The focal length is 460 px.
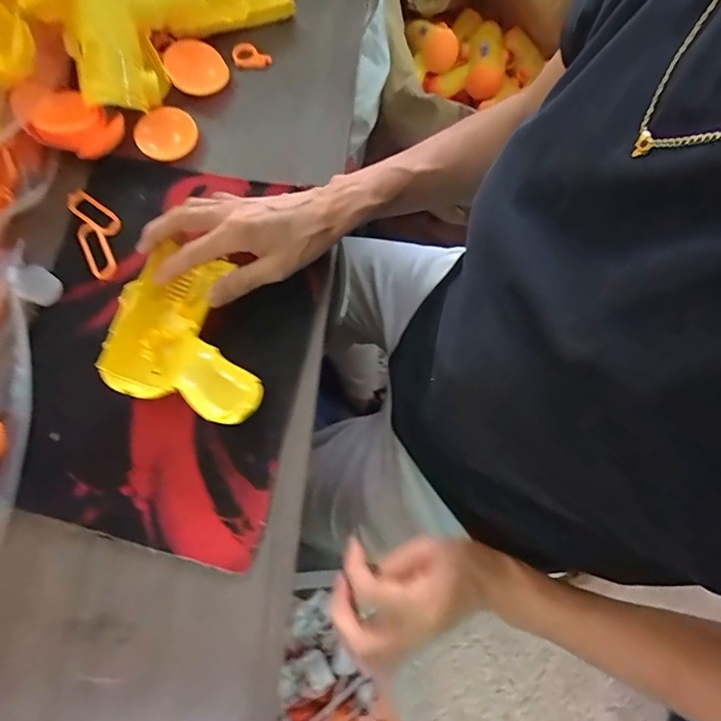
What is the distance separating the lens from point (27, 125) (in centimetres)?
39.4

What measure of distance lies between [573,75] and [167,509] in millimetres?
381

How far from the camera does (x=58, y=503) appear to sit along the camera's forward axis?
349 mm

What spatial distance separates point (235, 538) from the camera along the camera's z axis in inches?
13.50

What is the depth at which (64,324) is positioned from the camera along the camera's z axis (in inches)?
15.25

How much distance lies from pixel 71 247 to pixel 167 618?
0.33 metres

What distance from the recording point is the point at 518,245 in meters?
0.24

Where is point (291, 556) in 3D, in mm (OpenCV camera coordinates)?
(-52, 147, 347)

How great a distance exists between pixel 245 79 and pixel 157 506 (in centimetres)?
40.3

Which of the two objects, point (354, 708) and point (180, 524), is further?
point (354, 708)

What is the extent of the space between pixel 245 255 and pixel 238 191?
9.8 centimetres

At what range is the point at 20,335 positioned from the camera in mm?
380

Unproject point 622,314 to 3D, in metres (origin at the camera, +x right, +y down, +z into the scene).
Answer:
(0.097, -0.017, 0.171)

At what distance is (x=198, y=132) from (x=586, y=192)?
1.194ft

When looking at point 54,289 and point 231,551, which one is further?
point 54,289

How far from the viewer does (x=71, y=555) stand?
0.34 metres

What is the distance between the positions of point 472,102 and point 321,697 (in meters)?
0.92

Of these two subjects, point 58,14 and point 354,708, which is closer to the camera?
point 58,14

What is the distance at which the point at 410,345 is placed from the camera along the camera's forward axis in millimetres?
442

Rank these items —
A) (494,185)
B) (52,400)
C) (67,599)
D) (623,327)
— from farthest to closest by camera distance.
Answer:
(52,400), (67,599), (494,185), (623,327)

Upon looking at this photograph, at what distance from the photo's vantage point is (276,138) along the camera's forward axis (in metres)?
0.43

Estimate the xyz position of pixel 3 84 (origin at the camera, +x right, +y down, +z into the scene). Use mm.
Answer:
(-294, -227, 381)

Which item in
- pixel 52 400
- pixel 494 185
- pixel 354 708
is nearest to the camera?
pixel 494 185
